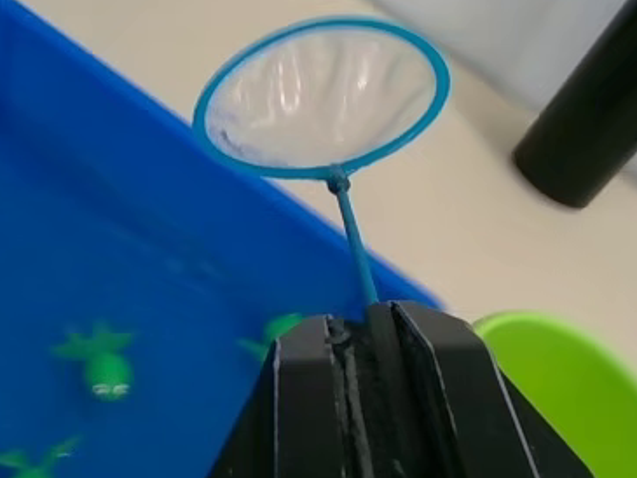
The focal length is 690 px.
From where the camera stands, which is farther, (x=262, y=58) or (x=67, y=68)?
(x=67, y=68)

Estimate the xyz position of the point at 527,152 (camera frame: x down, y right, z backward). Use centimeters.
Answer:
(-7.5, 18.5, -61.7)

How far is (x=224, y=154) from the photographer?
0.666 ft

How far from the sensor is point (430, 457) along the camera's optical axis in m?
0.065

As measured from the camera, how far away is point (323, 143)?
0.204 meters

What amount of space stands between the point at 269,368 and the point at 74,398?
8.84 inches

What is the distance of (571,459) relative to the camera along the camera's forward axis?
62 mm

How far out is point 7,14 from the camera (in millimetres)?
339

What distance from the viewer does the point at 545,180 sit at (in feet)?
1.986

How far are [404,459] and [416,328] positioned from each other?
17mm

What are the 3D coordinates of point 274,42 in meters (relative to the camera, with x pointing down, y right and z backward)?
(-0.061, -0.014, -0.220)

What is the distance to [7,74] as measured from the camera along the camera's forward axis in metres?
0.353

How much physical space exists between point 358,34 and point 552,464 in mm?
169

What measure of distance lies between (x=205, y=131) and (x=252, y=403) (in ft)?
0.502

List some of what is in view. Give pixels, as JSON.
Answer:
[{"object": "lime green bucket", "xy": [594, 419]}, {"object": "small blue-rimmed net", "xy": [323, 98]}]

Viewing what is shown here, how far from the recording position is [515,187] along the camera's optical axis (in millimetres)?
603
